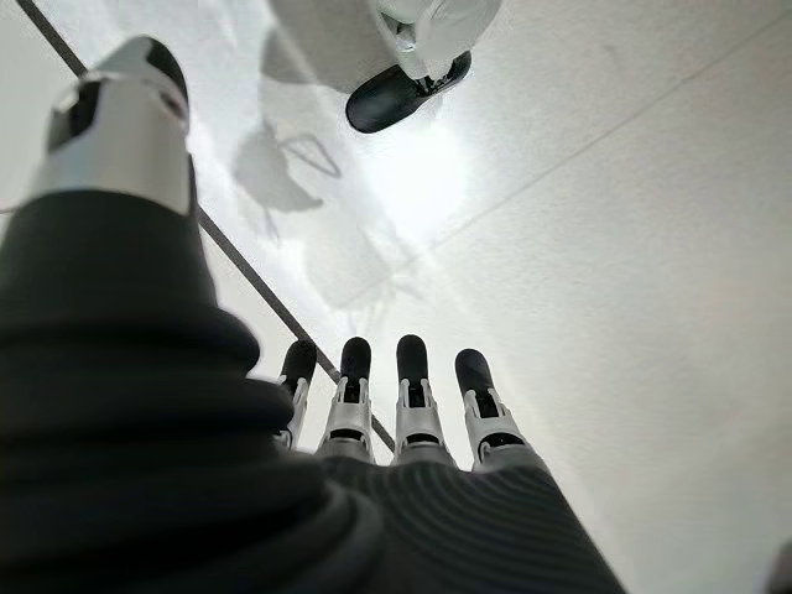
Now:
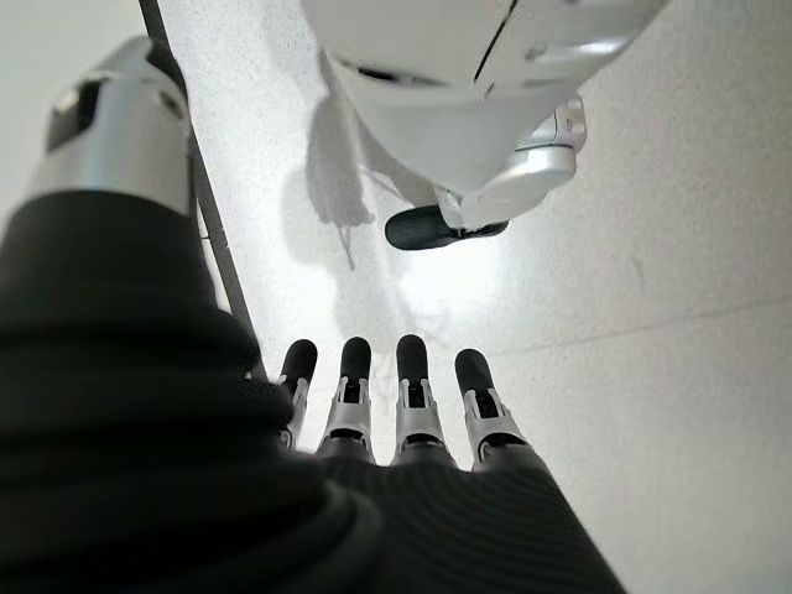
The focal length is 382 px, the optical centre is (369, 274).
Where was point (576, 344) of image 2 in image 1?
[573, 160]
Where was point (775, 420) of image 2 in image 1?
[777, 159]
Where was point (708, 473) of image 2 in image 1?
[728, 233]
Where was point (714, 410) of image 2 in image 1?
[719, 171]
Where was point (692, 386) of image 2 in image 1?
[693, 157]
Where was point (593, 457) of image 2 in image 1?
[619, 262]
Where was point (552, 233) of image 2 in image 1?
[517, 49]
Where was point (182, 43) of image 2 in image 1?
out of view
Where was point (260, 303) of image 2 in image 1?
[250, 243]
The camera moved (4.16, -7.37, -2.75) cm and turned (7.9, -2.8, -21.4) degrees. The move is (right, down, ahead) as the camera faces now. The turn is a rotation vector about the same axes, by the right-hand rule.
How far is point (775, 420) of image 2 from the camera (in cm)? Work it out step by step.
Match in image 1: (777, 159)
Lens distortion: too large to triangulate
Depth ≈ 60.6 cm
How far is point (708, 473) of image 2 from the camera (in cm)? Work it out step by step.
Match in image 1: (728, 233)
Lens distortion: too large to triangulate
Depth ≈ 62.0 cm
